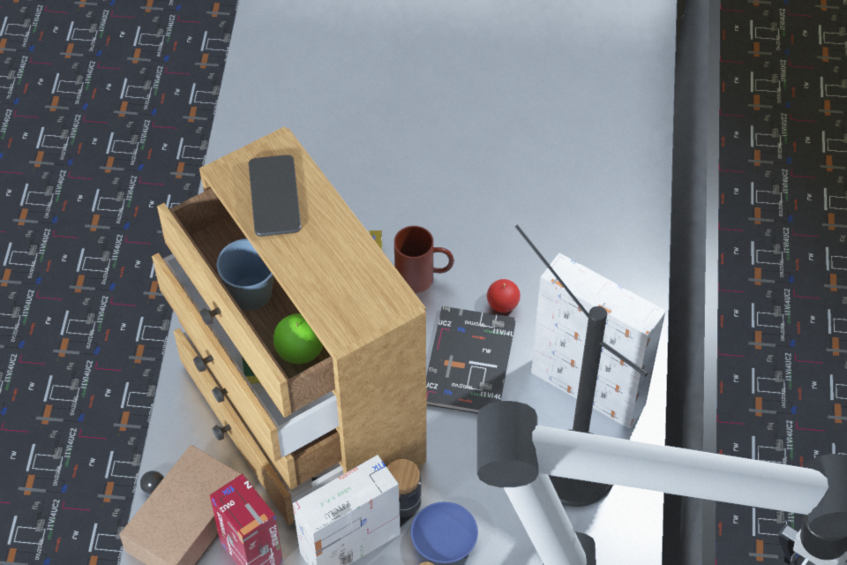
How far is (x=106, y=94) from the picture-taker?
4.519 m

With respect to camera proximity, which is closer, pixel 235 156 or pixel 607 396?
pixel 235 156

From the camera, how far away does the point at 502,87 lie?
3.418m

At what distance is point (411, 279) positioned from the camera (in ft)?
10.223

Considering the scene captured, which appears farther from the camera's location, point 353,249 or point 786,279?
point 786,279

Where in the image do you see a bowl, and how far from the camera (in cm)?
[444, 532], 288.7 cm

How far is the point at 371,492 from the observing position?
2727 millimetres

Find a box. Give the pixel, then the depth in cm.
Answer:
(348,516), 271.8 cm

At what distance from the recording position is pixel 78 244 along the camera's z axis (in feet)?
13.977

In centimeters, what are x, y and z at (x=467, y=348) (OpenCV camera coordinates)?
(7.7, 11.6, 307.2)

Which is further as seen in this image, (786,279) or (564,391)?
(786,279)

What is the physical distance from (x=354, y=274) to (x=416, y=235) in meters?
0.526

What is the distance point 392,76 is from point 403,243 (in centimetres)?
45.5

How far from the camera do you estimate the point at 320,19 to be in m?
3.517

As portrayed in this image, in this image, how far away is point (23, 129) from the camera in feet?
14.624

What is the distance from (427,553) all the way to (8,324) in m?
1.652

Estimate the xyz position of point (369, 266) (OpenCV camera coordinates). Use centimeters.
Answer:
(-8.1, -2.4, 261.3)

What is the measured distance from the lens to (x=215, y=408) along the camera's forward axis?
2972 millimetres

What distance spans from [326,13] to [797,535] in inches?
60.56
